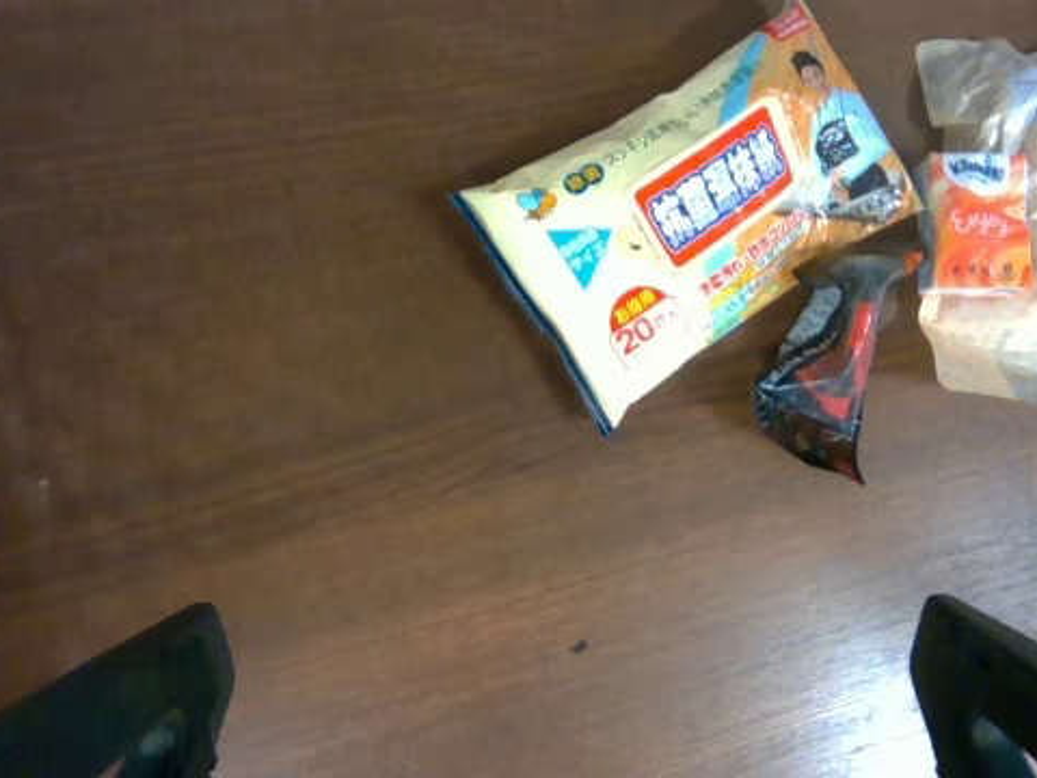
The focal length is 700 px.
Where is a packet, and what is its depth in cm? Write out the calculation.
Pixel: (649, 230)
Edge pixels: (530, 314), (864, 106)
Apparent span = √((864 - 530)² + (314 - 106)²) = 393 px
True span ≈ 20.3 cm
Distance from the camera = focal length × true span / apparent span = 700 × 20.3 / 393 = 36.2 cm
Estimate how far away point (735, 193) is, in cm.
34.6
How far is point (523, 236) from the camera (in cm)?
33.3
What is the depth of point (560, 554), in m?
0.35
